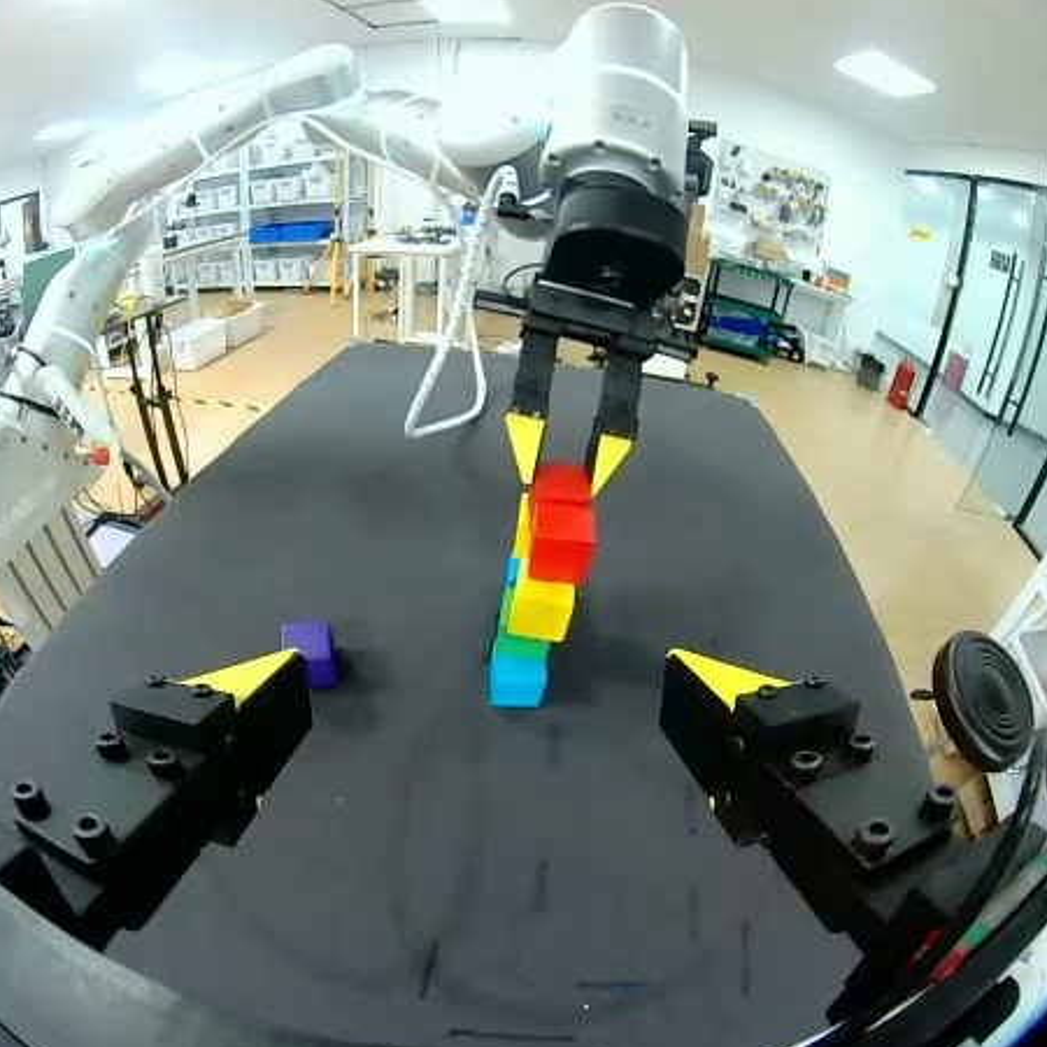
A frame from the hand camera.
A gripper sweeps horizontally across the image from the right edge to the left edge. Which does it pass first, the purple cube at (x=298, y=636) or the yellow cube at (x=543, y=606)?
Answer: the yellow cube
To keep the red cube at (x=564, y=536) from colliding with the purple cube at (x=298, y=636), which sideways direction in the image should it not be moved, left or right?
Answer: left
